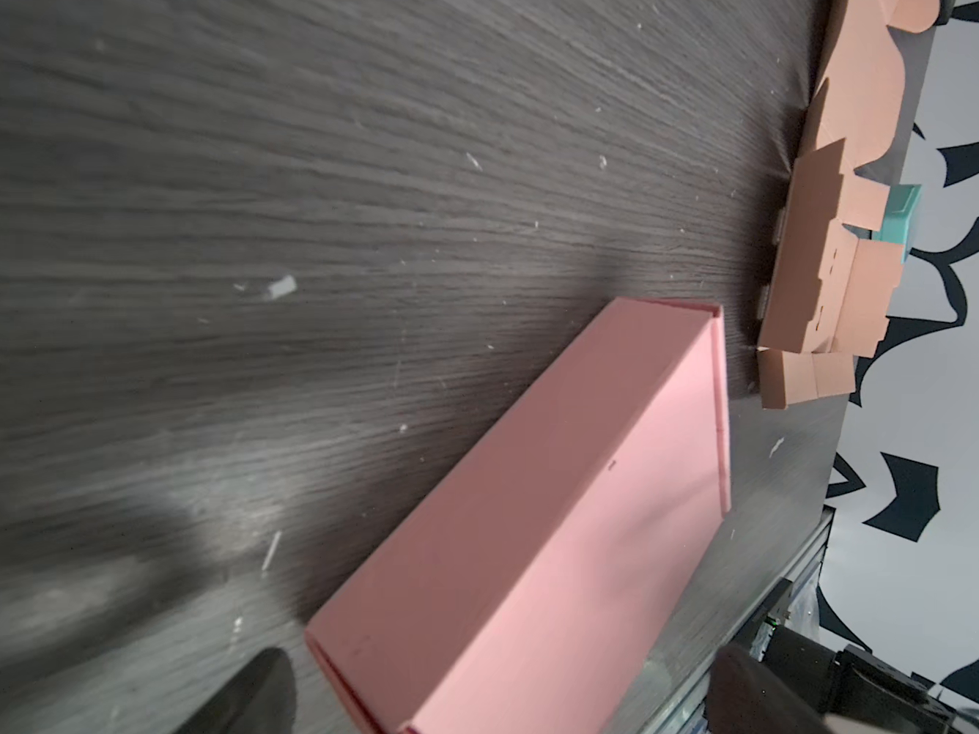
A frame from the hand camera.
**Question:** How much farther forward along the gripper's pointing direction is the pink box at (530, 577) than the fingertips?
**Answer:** 27 millimetres.

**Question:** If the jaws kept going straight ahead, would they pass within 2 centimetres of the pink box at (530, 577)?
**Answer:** yep

